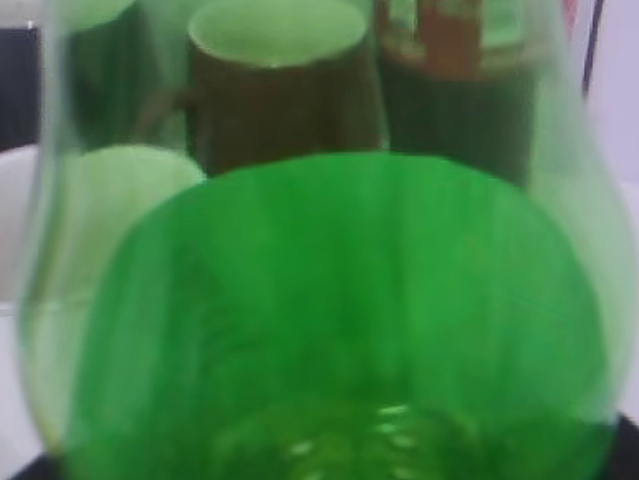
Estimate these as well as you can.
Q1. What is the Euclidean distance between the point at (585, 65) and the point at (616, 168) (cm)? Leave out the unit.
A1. 5

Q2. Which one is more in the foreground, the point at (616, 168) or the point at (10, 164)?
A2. point at (10, 164)

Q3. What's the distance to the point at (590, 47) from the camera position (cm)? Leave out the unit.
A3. 36

